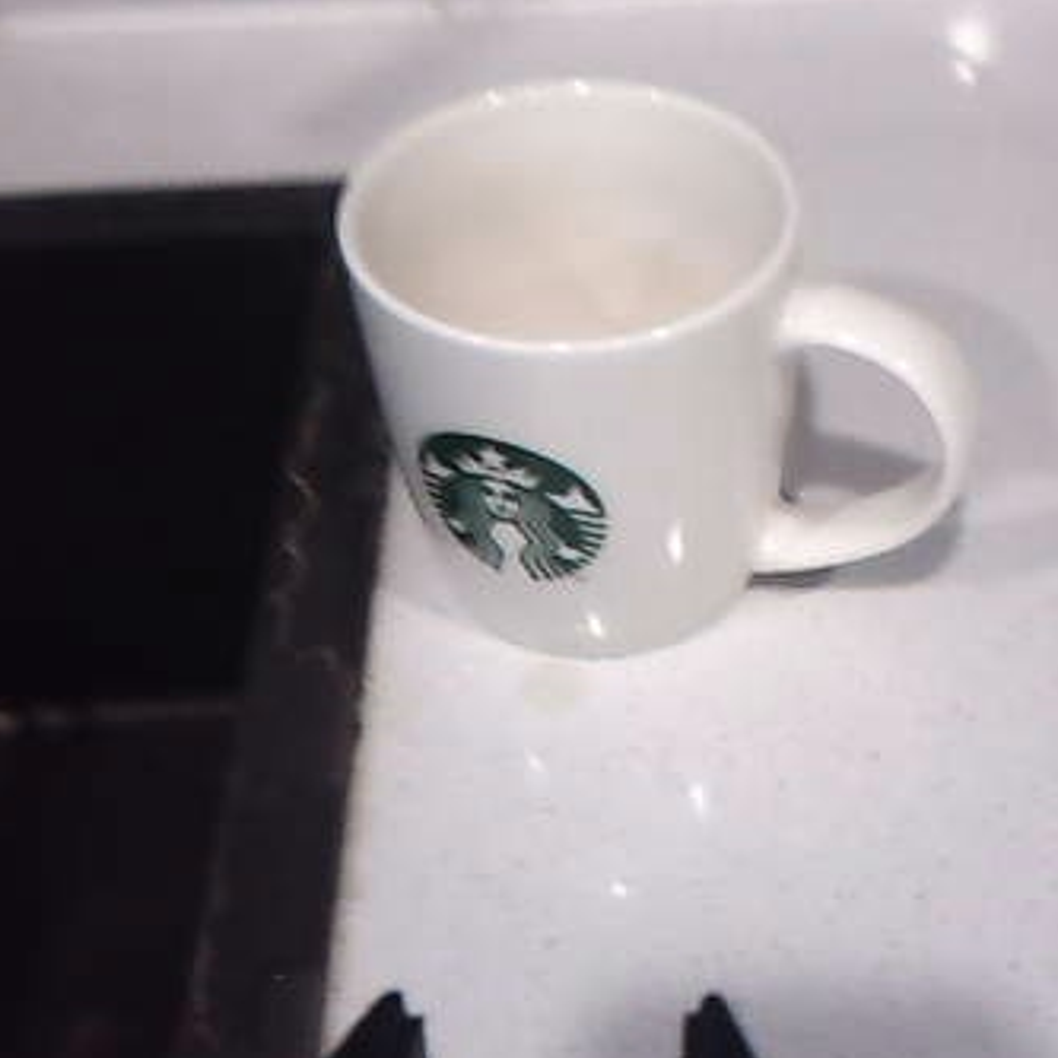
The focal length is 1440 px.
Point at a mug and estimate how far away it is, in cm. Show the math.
Location: (532, 300)
Endpoints: (540, 83), (749, 575)
Apparent span = sqrt((749 - 540)**2 + (575 - 83)**2) = 535 px
Physical span ~ 11.1 cm
Depth = focal length * physical span / apparent span = 1440 * 11.1 / 535 = 29.9 cm
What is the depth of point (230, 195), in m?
0.427
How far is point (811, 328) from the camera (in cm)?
26.5
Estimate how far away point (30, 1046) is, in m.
0.455
